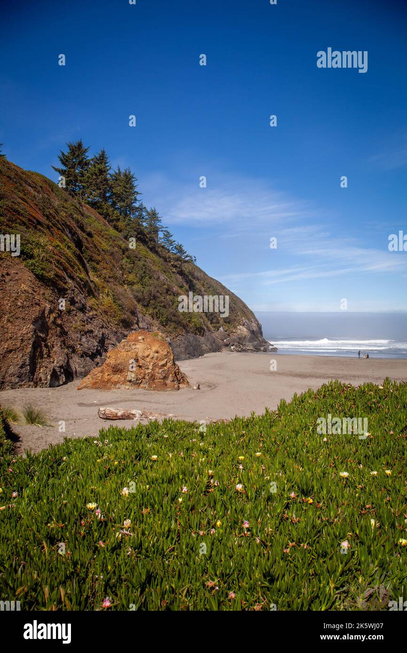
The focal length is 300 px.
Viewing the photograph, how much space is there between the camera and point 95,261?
25344 mm

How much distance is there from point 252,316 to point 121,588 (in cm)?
5943

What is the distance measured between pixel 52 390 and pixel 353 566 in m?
13.0

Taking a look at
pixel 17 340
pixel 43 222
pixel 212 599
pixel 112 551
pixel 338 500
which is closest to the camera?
pixel 212 599

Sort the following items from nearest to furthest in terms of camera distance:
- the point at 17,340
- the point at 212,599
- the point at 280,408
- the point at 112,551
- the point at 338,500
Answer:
the point at 212,599, the point at 112,551, the point at 338,500, the point at 280,408, the point at 17,340

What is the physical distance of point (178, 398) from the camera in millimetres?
13523

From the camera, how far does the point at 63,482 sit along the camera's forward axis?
12.6 ft

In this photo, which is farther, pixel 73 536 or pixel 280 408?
pixel 280 408

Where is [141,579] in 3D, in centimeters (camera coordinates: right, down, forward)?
(-46, 187, 225)

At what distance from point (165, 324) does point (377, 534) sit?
27.4 meters

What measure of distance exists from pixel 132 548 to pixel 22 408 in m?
9.35

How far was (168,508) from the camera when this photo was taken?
124 inches

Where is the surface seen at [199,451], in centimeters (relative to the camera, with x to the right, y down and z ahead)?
(-8, 210, 512)

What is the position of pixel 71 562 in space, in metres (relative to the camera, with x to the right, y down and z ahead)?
(-1.01, 1.81, 2.33)

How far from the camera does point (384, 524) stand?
2.97 metres

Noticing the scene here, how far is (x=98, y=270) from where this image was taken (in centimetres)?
2488

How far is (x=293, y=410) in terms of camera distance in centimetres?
752

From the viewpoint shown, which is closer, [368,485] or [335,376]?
[368,485]

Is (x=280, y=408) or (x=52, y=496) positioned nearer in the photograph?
(x=52, y=496)

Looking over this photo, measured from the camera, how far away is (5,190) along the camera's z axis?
53.6 feet

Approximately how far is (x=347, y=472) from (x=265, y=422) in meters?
2.64

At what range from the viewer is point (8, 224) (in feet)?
48.2

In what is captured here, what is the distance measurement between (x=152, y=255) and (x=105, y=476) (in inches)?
1586
